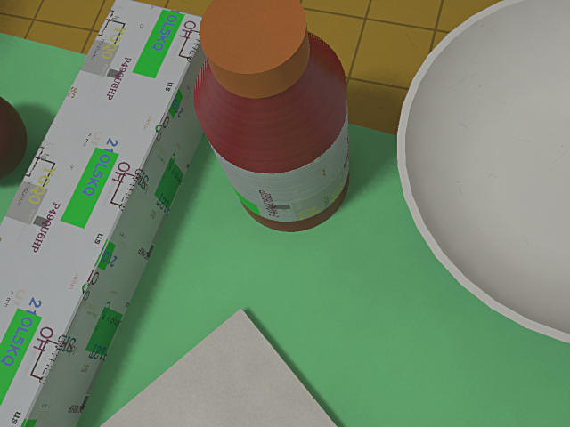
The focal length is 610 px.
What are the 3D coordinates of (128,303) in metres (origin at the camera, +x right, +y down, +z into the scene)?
(-0.067, 0.039, 0.259)

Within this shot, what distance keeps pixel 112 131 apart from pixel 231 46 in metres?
0.09

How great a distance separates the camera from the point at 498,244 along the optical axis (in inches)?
9.67

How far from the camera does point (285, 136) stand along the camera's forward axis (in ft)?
0.61

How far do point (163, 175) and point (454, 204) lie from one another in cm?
12.1

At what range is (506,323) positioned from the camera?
0.788 ft

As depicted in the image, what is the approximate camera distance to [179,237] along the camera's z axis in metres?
0.27

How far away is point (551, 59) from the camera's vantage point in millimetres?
259

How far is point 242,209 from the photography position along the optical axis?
10.57 inches

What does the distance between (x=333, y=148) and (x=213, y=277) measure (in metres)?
0.09

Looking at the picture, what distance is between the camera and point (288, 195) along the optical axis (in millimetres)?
220

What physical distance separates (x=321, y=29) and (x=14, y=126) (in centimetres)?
14.9

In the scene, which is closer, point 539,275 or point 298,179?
point 298,179

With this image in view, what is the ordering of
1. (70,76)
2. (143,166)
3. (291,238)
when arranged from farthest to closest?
(70,76)
(291,238)
(143,166)

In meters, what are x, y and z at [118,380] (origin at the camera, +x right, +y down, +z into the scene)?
(-0.069, 0.069, 0.250)

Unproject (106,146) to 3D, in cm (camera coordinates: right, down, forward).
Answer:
(-7.0, -2.6, 23.8)

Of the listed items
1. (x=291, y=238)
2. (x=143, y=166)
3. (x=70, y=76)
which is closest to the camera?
(x=143, y=166)

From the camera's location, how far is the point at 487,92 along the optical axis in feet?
0.85

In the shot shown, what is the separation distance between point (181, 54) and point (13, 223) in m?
0.09

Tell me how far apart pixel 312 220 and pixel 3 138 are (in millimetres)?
137

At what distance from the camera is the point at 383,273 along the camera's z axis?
0.827 ft

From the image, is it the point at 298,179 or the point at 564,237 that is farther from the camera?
the point at 564,237
